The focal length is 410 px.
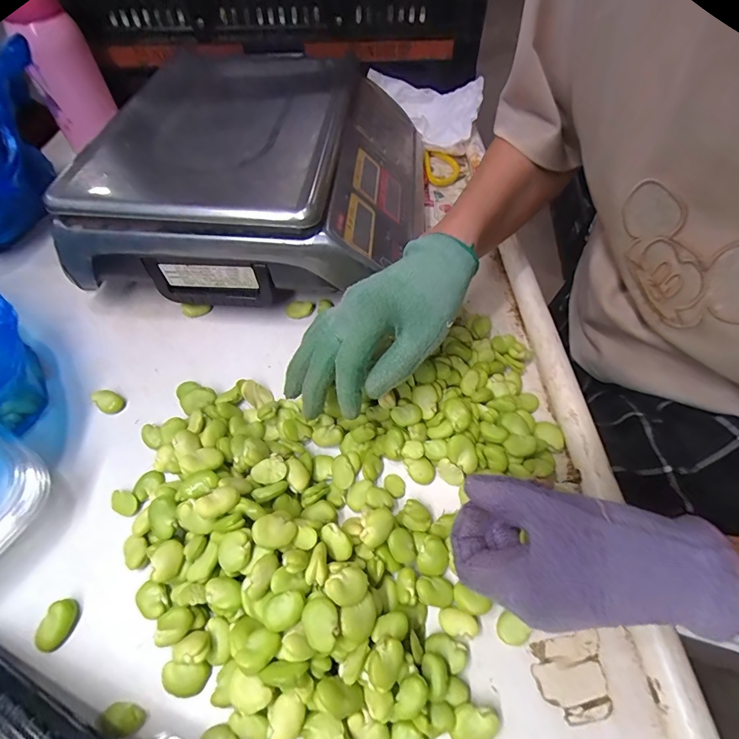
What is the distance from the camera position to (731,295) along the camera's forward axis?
8.69 inches

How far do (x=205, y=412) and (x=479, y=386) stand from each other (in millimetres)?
231

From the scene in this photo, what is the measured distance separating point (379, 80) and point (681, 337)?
58.4 cm

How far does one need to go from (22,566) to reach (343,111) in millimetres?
493

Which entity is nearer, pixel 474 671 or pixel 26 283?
pixel 474 671

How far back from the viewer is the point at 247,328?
1.342 feet

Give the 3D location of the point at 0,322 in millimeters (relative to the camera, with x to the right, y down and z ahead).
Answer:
(-298, -38, 330)

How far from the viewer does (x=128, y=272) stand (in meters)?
0.374

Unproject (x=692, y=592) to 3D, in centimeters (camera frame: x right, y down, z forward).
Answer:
(14.1, 9.8, 17.9)

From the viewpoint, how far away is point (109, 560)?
28.5cm

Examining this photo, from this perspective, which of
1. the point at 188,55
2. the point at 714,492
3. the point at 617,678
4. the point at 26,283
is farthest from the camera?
the point at 188,55

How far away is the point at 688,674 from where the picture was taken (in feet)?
0.750

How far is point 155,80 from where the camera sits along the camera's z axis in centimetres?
45.9

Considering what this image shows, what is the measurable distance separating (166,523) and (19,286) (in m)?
0.324

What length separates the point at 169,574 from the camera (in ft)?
0.863

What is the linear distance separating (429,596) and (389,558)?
0.034 meters

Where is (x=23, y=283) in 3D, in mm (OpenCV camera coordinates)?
(-359, -89, 424)

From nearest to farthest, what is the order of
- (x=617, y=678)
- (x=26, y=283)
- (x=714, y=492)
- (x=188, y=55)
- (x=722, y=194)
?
1. (x=722, y=194)
2. (x=617, y=678)
3. (x=714, y=492)
4. (x=26, y=283)
5. (x=188, y=55)

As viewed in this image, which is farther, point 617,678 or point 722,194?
point 617,678

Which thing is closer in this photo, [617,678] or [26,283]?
[617,678]

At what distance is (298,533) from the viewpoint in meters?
0.263

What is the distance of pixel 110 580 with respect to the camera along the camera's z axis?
0.278m

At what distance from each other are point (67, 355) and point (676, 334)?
1.643 feet
